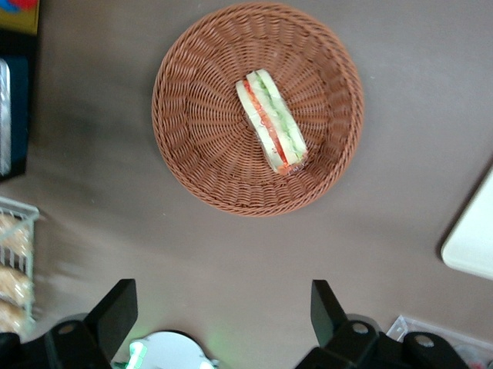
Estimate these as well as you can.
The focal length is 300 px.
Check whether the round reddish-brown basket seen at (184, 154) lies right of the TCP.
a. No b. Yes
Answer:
a.
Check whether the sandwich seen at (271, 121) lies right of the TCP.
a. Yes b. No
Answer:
a.
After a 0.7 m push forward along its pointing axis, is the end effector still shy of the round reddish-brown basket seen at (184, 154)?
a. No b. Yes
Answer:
a.
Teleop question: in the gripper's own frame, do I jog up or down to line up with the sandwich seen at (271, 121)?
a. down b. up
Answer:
b.
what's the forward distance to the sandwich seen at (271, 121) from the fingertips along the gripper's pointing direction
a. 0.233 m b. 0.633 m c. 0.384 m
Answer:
a.
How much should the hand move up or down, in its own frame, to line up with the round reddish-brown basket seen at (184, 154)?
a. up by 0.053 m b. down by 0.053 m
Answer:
a.
